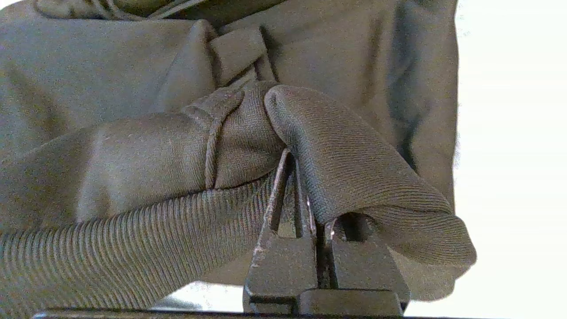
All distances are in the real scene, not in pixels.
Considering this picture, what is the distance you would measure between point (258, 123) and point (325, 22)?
151 mm

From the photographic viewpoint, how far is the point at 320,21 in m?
0.239

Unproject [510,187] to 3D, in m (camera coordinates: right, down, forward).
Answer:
(0.196, 0.024, 0.246)

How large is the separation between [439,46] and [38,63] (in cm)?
32.6

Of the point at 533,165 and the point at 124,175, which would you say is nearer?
the point at 124,175

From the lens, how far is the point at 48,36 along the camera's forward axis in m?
0.240

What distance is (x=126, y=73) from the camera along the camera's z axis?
243 mm

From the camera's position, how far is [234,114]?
0.455 feet

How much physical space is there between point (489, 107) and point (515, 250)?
12.8 cm

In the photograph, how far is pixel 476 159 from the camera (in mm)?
249

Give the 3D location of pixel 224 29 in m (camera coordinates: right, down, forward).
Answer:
(-0.054, -0.116, 0.250)

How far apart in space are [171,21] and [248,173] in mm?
183

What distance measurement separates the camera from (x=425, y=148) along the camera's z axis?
23.2 centimetres

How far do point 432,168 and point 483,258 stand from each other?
102 mm

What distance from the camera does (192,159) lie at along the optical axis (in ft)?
0.429

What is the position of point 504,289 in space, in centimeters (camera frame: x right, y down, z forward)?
(19.6, 11.5, 25.1)

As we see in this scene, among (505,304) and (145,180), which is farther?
(505,304)

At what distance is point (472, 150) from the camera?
249 mm

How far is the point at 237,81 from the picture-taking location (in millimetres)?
247

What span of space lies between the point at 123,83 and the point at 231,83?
93mm

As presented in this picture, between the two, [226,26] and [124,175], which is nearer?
[124,175]
